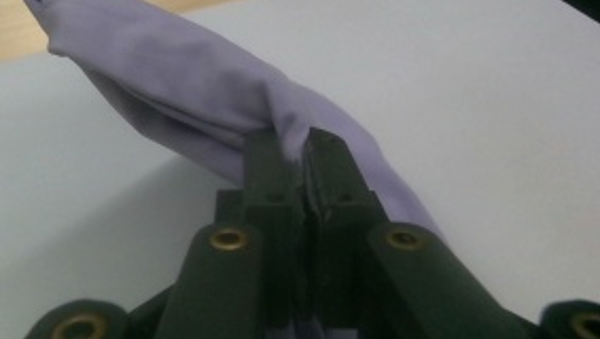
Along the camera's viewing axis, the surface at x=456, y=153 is 30.6 centimeters out.
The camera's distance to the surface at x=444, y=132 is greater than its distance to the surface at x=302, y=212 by 22.5 centimeters.
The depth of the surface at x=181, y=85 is 11.5 centimeters.
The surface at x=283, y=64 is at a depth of 31.3 centimeters.
